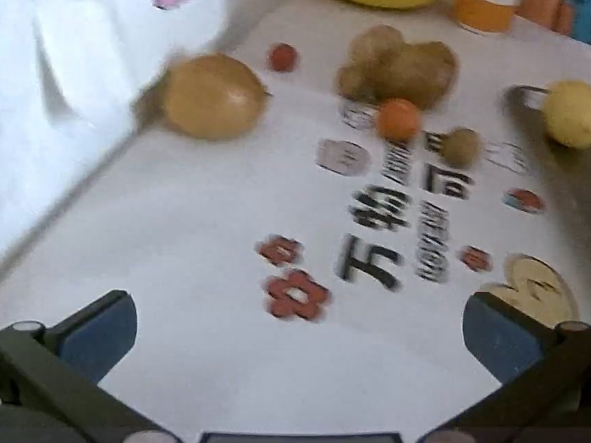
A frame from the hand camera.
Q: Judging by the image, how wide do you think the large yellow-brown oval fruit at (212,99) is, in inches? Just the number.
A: 2.5
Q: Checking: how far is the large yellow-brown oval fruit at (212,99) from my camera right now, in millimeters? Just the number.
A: 306
